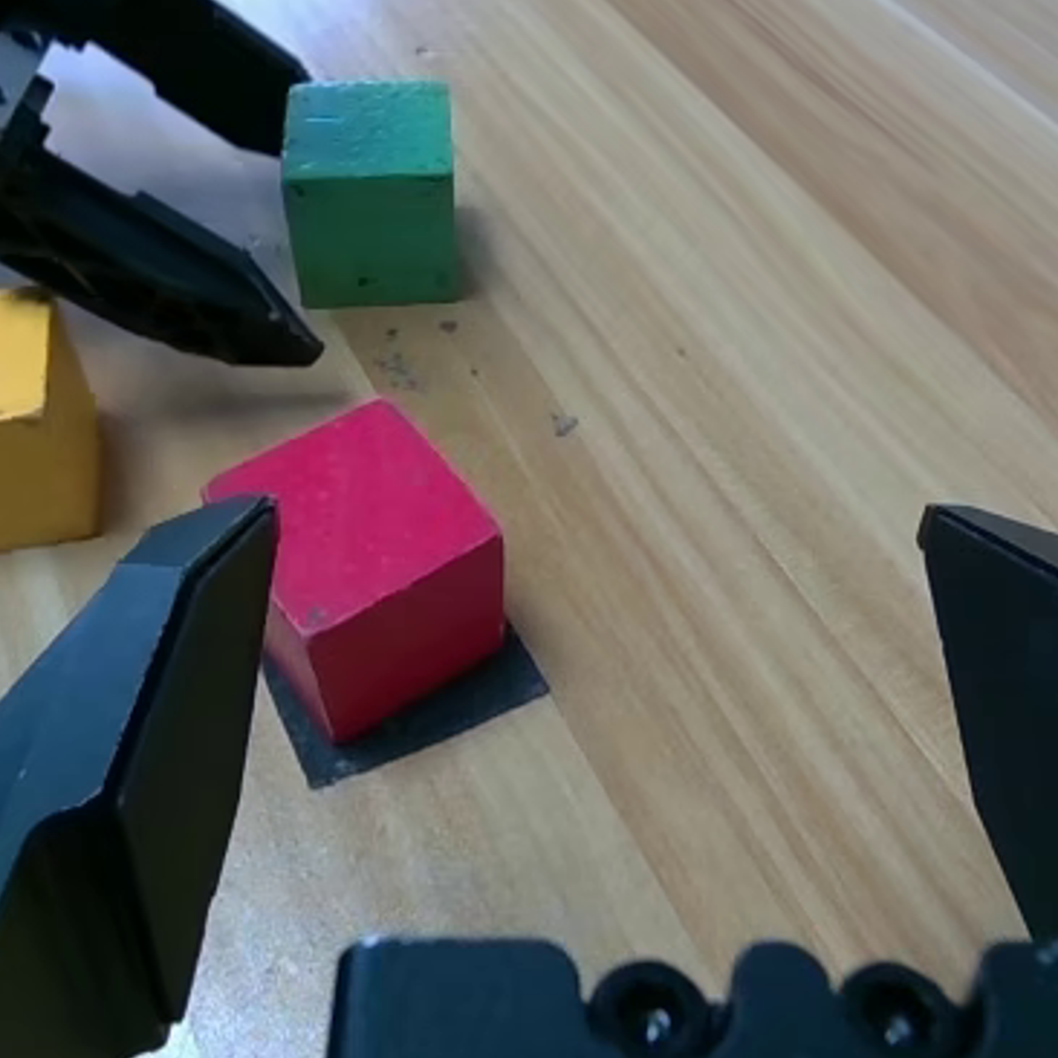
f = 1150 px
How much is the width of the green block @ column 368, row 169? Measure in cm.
Approximately 4.0 centimetres.

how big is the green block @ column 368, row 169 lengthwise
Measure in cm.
Approximately 5.7 centimetres.

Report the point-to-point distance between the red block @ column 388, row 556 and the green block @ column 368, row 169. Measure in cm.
Approximately 11.3 centimetres.

